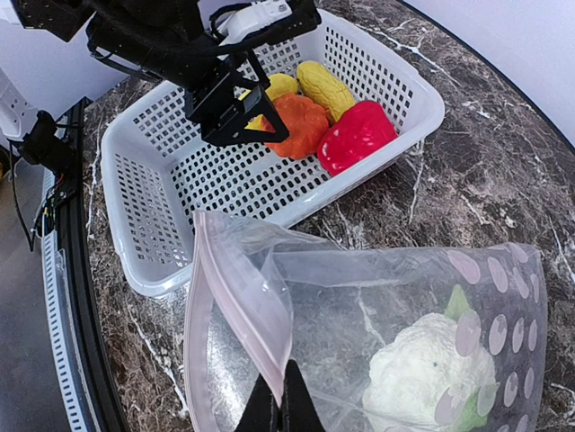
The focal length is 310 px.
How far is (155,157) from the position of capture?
41.6cm

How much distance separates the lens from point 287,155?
1.124 ft

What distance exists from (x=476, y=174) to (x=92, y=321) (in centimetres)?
55.0

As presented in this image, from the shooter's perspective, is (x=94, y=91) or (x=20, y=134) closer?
(x=20, y=134)

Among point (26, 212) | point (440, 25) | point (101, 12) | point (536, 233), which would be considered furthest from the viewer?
point (26, 212)

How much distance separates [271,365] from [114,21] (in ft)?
0.734

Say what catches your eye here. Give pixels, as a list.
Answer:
- bag (359, 296)

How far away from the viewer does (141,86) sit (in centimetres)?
56.0

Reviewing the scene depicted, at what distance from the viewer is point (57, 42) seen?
18.98 inches

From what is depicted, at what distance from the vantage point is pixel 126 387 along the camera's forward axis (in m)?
0.324

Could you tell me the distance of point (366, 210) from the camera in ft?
1.112

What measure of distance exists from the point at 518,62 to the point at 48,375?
2.920 ft

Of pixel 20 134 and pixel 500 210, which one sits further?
pixel 20 134

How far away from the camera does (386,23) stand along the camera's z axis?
456 mm

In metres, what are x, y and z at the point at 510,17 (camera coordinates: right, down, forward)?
(0.338, -0.290, 0.294)

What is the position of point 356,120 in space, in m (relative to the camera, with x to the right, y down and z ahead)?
(0.080, -0.100, 0.302)

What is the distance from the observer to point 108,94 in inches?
23.34

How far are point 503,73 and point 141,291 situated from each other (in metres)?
0.579
